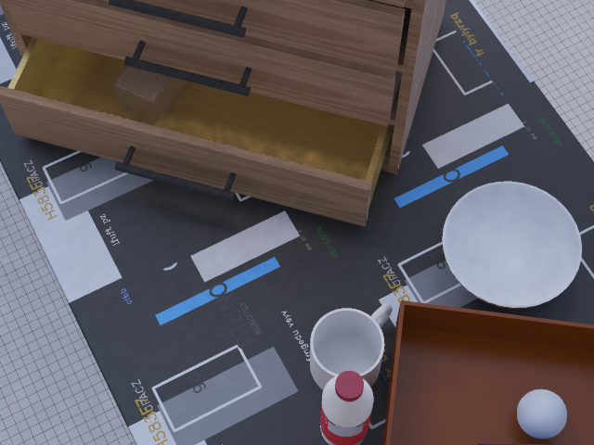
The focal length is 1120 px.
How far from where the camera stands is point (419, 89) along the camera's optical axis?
1.446 m

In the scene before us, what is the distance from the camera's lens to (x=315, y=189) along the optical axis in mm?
1359

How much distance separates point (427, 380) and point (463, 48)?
483 mm

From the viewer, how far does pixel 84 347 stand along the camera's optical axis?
6.683ft

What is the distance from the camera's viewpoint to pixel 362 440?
1300mm

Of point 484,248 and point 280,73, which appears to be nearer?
point 280,73

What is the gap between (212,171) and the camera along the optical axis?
139.8 cm

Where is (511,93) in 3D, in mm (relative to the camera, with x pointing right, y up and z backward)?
(291, 175, -1512)

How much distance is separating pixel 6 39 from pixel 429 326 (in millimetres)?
709

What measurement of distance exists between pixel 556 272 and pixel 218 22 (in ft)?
1.718

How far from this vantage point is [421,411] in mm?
1319

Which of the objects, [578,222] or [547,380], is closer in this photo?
[547,380]

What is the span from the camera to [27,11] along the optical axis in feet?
4.410

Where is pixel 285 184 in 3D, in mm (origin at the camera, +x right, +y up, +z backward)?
(-14, 46, -1371)

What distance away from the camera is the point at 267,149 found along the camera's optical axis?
57.38 inches

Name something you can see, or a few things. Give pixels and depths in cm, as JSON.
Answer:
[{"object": "ball", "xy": [541, 413], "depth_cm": 126.0}, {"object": "bottle", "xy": [346, 409], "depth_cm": 118.4}]

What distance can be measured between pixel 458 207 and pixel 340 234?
0.154m
